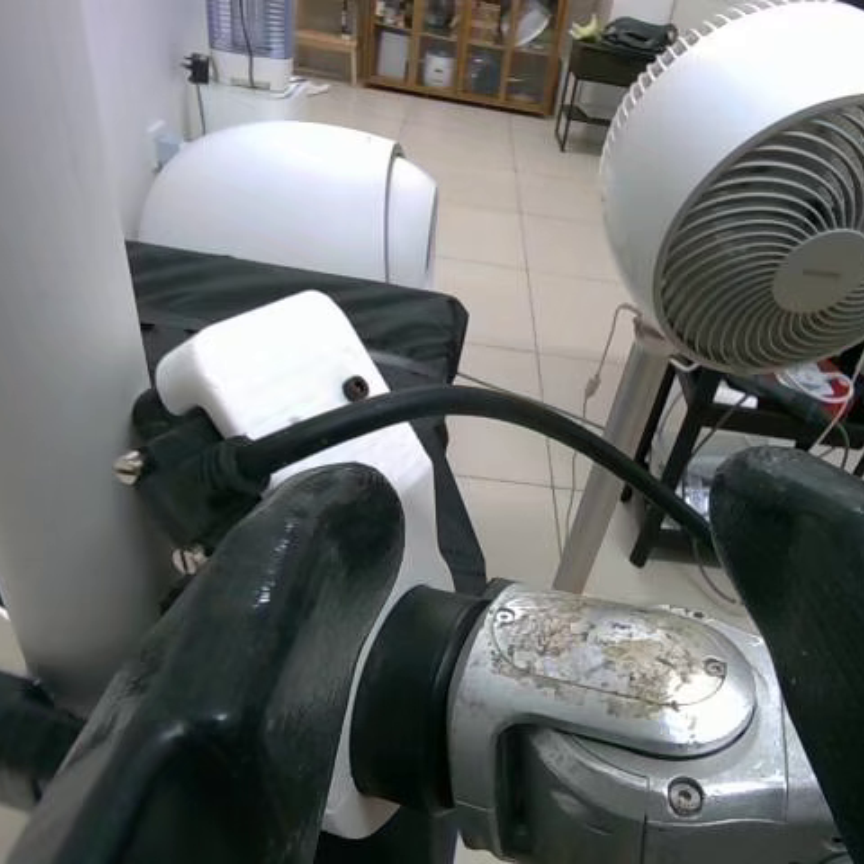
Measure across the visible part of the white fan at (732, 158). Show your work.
Real size ≈ 26.6 cm
Edge pixels: (679, 41), (823, 357)
Size in pixels = √((823 − 679)² + (357 − 41)²) = 347 px
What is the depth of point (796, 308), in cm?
53.4
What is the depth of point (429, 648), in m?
0.148
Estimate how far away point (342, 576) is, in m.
0.081
